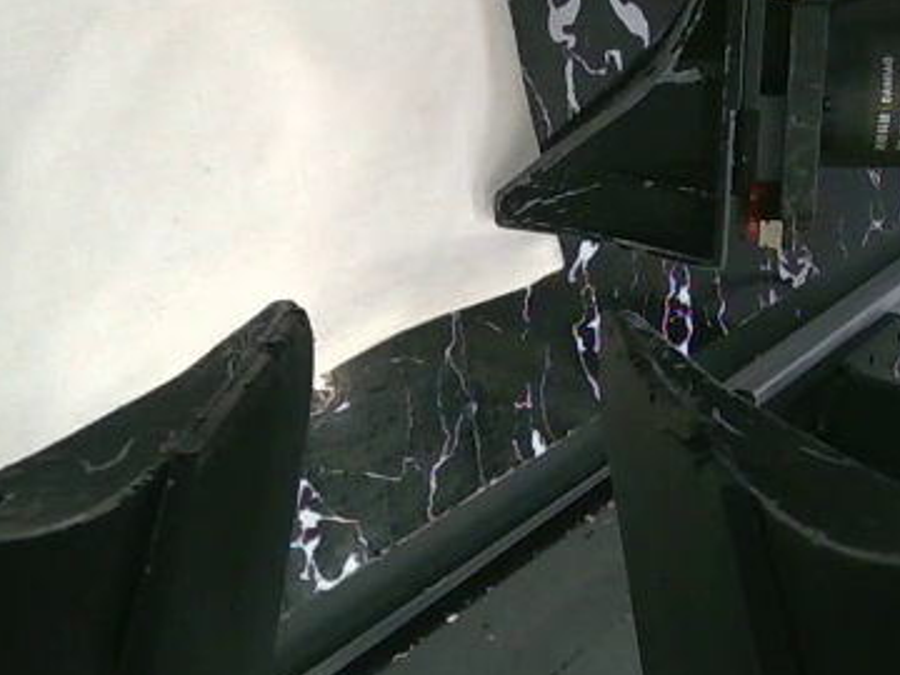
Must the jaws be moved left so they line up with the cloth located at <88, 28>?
Yep.
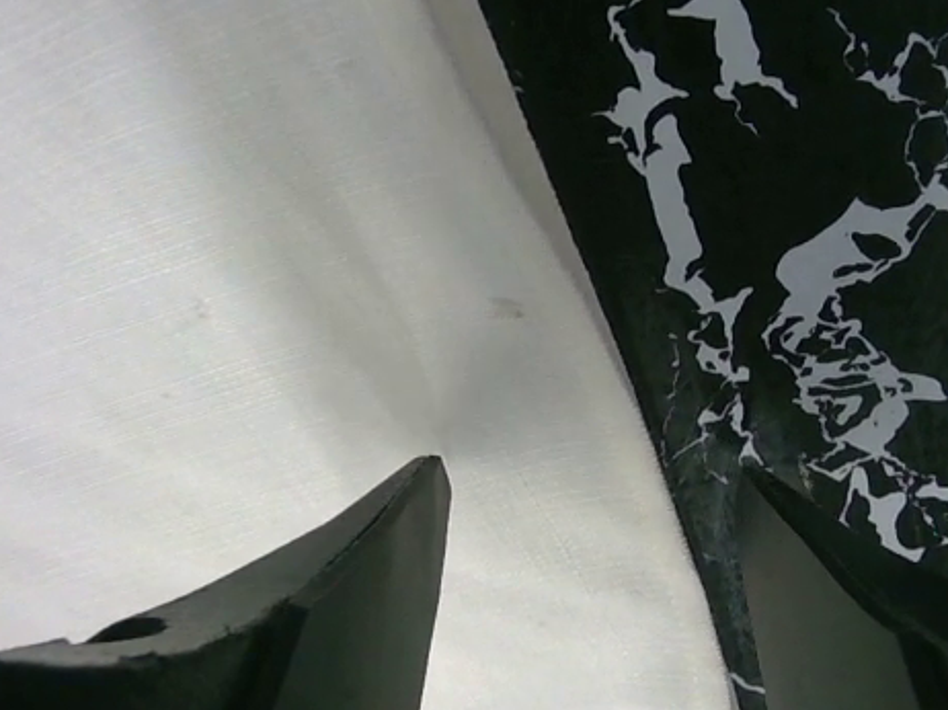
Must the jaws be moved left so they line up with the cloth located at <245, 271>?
Yep.
